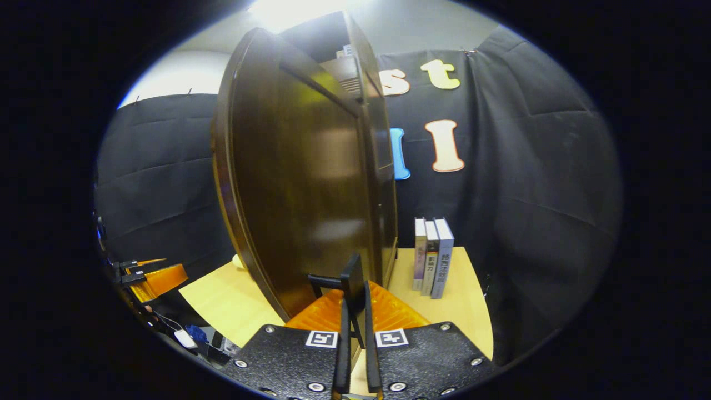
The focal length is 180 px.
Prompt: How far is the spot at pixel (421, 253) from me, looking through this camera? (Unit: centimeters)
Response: Approximately 20.0 centimeters.

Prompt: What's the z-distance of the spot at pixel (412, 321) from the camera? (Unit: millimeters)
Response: Around 68 millimeters.

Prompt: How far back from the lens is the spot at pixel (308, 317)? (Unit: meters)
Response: Maybe 0.073 meters.

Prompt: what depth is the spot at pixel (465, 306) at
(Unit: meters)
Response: About 0.161 meters.

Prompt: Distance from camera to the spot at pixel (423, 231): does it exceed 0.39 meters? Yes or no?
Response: no

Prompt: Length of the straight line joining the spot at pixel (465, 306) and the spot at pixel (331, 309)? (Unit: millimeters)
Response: Straight line: 192 millimeters.

